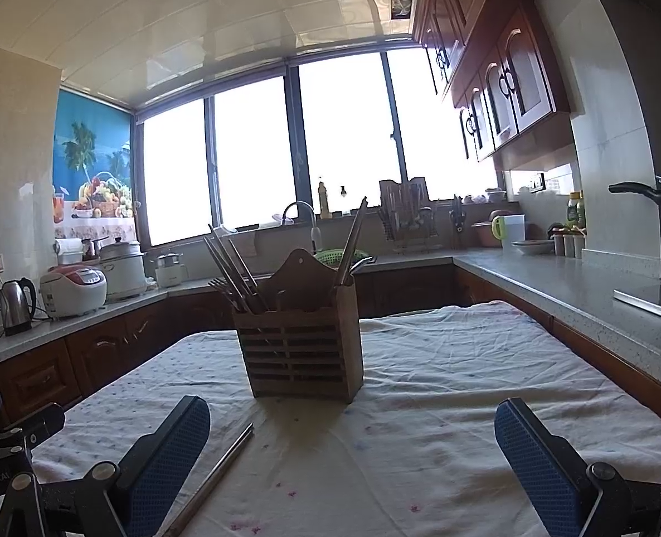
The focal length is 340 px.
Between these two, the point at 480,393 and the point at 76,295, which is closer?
the point at 480,393

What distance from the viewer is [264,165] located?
229.9 cm

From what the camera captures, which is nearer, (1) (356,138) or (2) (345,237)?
(2) (345,237)

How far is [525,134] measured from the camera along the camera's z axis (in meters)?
1.061

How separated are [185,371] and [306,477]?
0.385 metres

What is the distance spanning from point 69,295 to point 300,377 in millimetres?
1267

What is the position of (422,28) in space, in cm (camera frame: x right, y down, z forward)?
(55.1, -154.3, 173.9)

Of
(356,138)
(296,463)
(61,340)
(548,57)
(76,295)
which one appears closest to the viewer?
(296,463)

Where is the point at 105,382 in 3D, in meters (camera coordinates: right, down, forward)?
(-0.928, 0.437, 1.122)

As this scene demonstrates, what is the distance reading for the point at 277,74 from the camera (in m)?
2.181

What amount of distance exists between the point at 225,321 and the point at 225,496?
4.762ft

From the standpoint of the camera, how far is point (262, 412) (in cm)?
38.3

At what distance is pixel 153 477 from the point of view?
66 millimetres

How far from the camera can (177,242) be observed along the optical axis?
2370 mm

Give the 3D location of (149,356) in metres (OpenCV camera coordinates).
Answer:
(-0.871, 0.400, 1.442)

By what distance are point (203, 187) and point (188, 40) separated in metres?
1.088

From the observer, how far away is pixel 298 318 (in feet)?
1.288

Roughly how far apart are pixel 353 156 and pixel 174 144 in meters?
1.408

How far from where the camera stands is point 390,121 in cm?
212.5

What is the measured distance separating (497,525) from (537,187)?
179.5 cm

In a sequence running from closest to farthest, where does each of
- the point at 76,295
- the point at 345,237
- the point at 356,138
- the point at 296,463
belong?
1. the point at 296,463
2. the point at 76,295
3. the point at 345,237
4. the point at 356,138

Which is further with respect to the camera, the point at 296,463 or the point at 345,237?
the point at 345,237

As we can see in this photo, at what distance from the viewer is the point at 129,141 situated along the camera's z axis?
2287 millimetres
